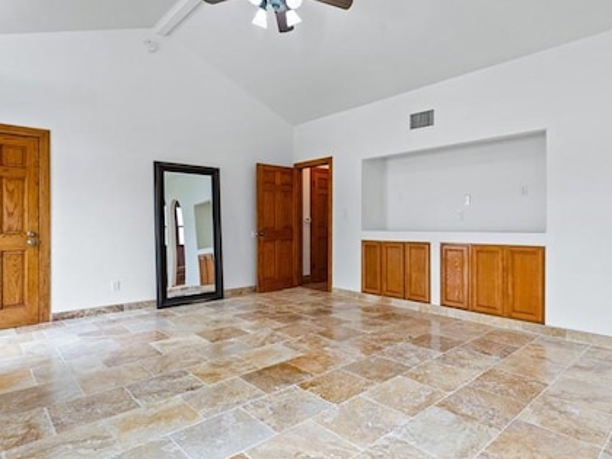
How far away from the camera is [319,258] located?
7.75 metres

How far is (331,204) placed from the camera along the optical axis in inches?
250

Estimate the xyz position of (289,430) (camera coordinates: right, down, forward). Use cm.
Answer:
(-8, 109, 221)

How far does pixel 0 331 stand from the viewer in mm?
4566

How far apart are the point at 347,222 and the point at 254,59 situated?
2.62 metres

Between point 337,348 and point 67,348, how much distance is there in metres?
2.40

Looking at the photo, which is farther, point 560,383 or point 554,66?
point 554,66

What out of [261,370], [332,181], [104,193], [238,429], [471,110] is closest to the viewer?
[238,429]

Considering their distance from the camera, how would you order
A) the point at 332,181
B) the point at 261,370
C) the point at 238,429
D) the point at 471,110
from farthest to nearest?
1. the point at 332,181
2. the point at 471,110
3. the point at 261,370
4. the point at 238,429

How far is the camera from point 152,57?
17.9 ft

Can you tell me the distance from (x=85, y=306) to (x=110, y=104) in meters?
2.46

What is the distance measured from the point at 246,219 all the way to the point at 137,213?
161 centimetres

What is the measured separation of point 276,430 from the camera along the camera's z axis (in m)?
2.22

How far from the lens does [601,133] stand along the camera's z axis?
132 inches

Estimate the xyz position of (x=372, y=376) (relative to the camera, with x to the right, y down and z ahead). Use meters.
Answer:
(0.49, 1.06, 2.88)

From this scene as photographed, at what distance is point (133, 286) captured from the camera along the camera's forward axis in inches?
211

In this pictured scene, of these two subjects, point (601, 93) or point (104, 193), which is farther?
point (104, 193)

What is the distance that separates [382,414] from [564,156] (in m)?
2.99

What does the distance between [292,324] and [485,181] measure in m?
2.99

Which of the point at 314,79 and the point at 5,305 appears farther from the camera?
the point at 314,79

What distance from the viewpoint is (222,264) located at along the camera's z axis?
606 cm

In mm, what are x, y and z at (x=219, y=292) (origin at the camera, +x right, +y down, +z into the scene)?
(-1214, 900, 5973)

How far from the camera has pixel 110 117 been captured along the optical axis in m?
5.19
